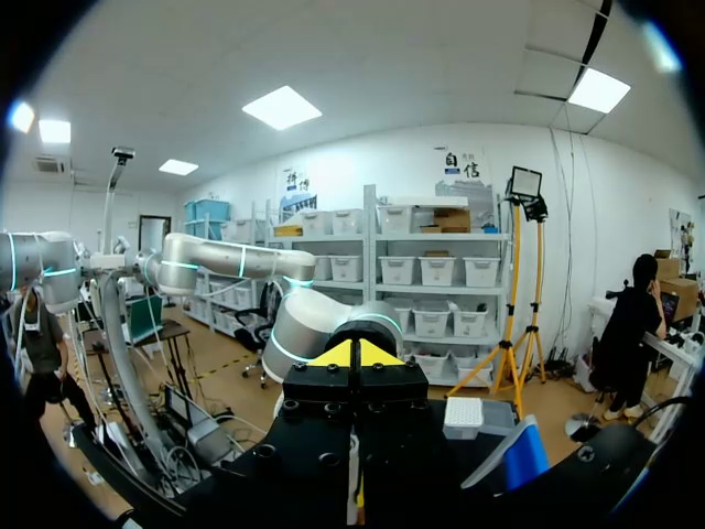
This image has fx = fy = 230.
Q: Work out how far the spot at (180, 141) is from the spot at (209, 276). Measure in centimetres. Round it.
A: Straight line: 208 centimetres.
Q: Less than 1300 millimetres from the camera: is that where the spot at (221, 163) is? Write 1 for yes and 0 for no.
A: 0
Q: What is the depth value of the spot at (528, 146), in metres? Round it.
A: Around 1.76 metres.
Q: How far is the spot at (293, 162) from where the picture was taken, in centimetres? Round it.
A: 289 centimetres.
